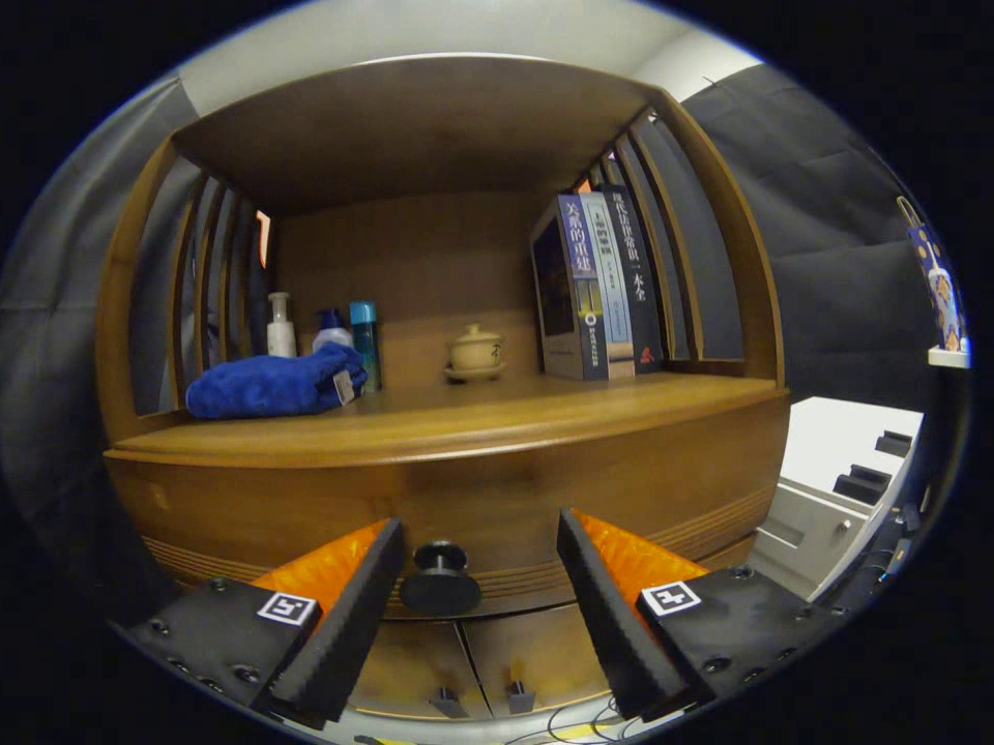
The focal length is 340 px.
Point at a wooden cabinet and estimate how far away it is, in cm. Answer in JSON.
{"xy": [446, 486], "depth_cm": 16.3}
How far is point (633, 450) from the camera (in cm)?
17.2
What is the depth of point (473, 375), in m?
0.483
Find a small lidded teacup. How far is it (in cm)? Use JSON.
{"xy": [474, 352], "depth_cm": 48.0}
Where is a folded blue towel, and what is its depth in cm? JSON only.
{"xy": [275, 385], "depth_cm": 28.6}
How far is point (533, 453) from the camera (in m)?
0.166
